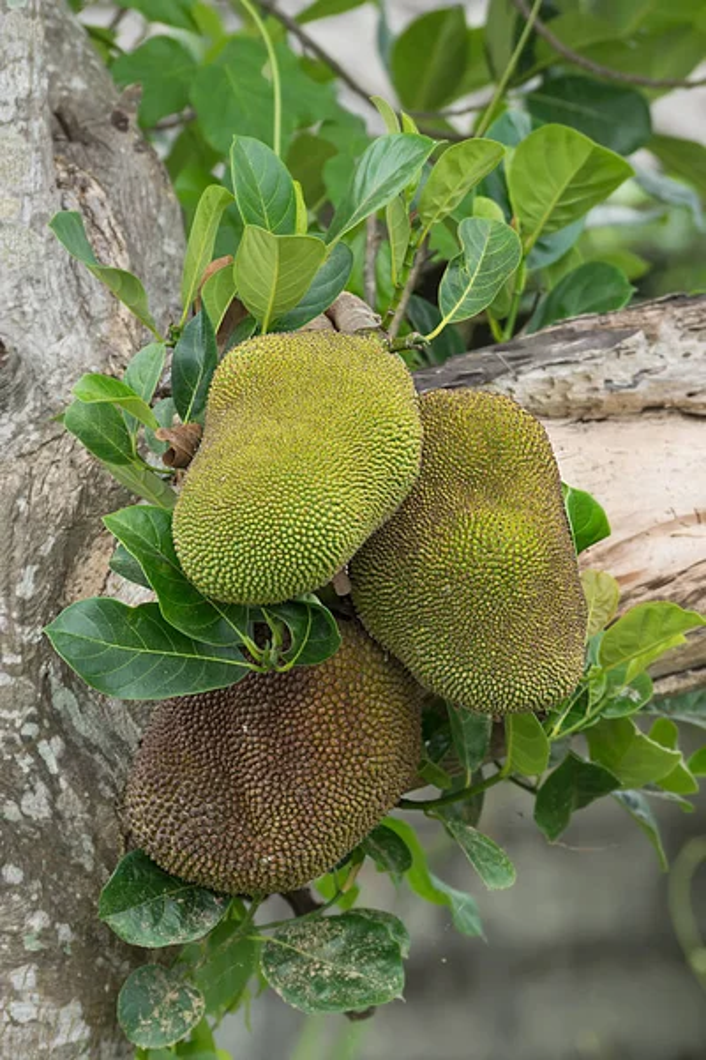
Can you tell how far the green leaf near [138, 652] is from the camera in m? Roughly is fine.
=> 1.4 m.
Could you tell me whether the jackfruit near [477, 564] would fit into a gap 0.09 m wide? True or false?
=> False.
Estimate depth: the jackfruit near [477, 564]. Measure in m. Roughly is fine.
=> 1.3 m.
